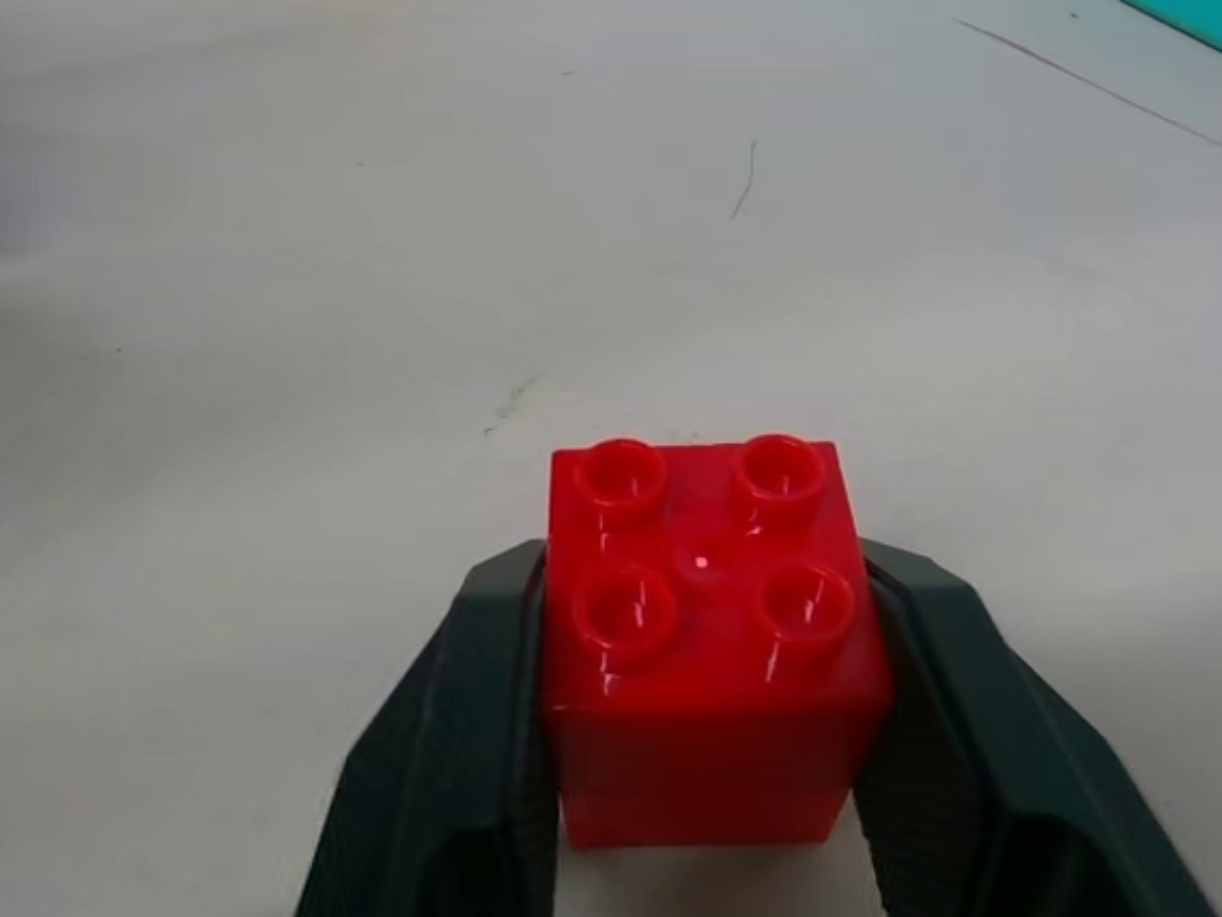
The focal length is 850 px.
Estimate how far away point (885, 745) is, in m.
0.073
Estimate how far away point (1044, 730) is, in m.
0.061
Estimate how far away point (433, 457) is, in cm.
13.4
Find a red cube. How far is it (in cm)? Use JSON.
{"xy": [719, 694], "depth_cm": 6.9}
